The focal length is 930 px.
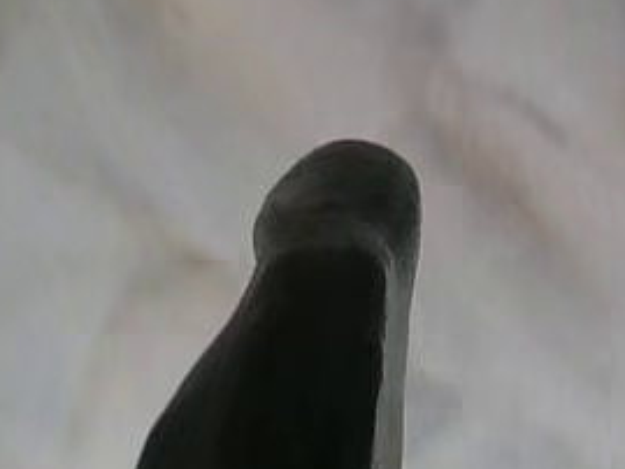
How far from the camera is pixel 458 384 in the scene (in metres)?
0.660

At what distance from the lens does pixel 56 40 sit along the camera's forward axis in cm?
66.7

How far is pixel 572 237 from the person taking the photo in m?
0.610

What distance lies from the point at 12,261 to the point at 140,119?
0.152m

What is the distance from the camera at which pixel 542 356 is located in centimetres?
63.9

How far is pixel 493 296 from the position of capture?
25.02 inches

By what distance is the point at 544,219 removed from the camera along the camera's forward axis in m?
0.611

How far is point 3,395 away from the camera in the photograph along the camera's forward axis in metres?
0.772

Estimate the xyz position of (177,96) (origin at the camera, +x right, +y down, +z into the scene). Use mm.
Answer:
(-91, -96, 656)

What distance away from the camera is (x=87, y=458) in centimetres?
74.5

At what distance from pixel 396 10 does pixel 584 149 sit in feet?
0.502

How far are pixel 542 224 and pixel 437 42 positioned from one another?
0.456ft

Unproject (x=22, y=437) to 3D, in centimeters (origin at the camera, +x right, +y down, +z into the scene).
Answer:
(-21.6, 15.1, 76.5)

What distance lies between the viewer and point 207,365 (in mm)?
85

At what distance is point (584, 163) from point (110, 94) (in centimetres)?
32.8

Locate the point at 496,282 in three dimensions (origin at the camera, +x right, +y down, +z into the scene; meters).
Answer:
(0.125, 0.032, 0.632)
